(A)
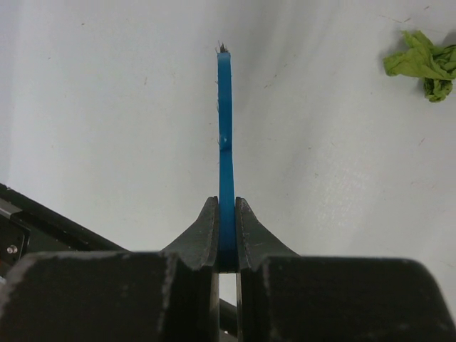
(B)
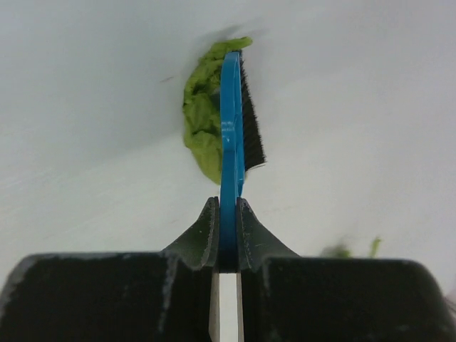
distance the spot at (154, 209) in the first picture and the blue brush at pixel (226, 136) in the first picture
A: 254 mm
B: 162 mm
A: 254 mm

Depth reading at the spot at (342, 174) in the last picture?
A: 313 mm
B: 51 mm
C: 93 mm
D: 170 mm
A: 313 mm

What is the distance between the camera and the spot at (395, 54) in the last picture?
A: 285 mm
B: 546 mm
A: 285 mm

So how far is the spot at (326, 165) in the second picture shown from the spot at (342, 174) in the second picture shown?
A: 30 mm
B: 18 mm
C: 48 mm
A: 30 mm

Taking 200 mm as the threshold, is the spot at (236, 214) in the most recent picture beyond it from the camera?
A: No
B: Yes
A: No

